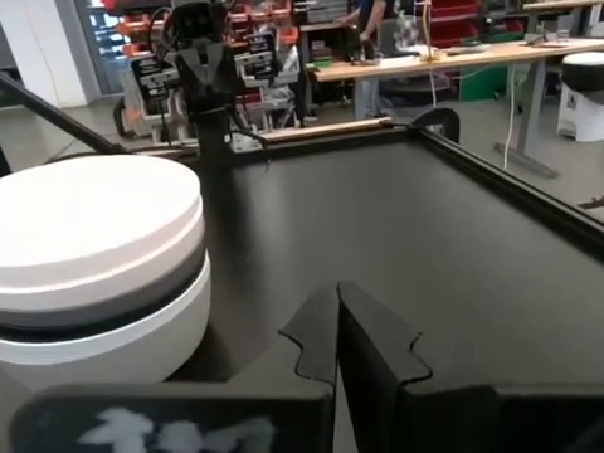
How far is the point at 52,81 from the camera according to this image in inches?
164.12

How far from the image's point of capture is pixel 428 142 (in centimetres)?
66.6

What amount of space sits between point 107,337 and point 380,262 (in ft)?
0.81

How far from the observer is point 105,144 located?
0.66 meters

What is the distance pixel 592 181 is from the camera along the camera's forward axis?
6.999 feet

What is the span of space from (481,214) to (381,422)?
0.43 meters

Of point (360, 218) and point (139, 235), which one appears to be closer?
point (139, 235)

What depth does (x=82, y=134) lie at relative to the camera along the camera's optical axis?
25.47 inches

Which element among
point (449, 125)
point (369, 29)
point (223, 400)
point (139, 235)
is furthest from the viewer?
point (369, 29)

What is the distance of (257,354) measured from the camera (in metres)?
0.30

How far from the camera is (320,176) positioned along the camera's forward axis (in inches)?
23.12

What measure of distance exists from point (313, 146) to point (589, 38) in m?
2.82

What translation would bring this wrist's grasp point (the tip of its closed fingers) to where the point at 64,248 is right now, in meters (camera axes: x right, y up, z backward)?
(-0.128, 0.008, -0.094)

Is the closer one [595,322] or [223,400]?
[223,400]

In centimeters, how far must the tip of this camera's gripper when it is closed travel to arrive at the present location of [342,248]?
30.7

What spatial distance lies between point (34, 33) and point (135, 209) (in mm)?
4881

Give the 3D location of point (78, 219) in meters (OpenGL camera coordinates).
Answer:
(-0.127, 0.004, -0.230)

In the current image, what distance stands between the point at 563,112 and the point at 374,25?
140.7 cm

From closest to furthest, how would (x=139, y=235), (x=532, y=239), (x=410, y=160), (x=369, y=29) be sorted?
(x=139, y=235), (x=532, y=239), (x=410, y=160), (x=369, y=29)

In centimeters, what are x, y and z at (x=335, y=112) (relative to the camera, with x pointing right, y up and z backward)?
(26.8, 91.6, -331.2)

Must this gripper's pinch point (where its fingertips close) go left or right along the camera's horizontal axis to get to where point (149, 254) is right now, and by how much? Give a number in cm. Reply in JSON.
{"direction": "left", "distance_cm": 9.2}

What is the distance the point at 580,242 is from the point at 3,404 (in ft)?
1.61

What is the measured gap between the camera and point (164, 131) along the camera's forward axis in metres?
2.11

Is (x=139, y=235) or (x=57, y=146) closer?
(x=139, y=235)

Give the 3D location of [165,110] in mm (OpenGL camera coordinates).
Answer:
(-696, 593, -2082)

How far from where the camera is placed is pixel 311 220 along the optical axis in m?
0.47

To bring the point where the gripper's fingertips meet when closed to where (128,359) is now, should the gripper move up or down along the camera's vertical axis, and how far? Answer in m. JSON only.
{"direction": "down", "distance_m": 0.058}
